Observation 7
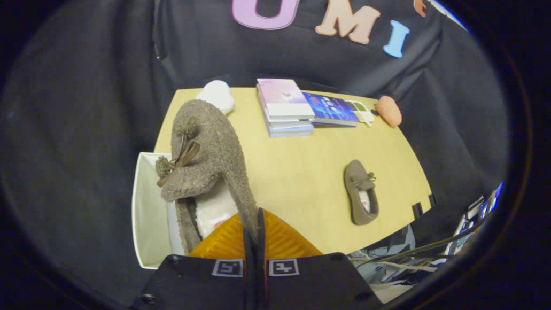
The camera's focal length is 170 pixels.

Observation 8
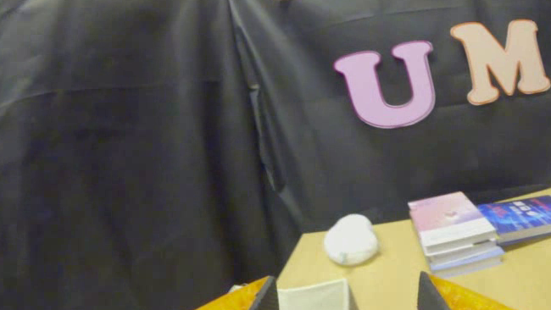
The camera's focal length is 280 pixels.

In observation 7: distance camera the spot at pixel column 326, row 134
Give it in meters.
roughly 0.667 m
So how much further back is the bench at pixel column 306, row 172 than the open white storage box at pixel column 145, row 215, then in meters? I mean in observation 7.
roughly 0.286 m
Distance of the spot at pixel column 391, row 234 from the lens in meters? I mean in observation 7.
roughly 0.422 m
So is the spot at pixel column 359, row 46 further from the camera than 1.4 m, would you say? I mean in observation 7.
nope
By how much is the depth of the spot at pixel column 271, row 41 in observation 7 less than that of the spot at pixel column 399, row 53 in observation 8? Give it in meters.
0.148 m
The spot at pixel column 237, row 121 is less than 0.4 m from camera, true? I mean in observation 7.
nope
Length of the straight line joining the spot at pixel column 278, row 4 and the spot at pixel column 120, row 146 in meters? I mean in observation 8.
roughly 0.839 m
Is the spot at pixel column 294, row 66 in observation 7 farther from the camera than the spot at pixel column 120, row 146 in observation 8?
yep
